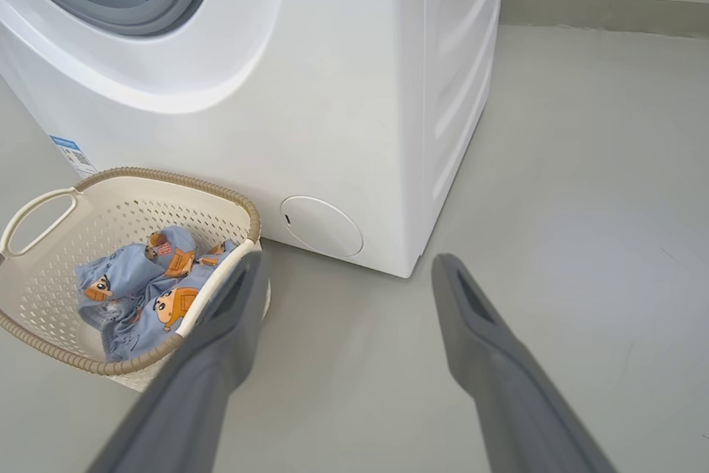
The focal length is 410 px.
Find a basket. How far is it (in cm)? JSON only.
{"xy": [131, 200], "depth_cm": 57.6}
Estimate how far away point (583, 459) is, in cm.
6.0
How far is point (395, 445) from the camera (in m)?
0.409
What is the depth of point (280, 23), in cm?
31.9
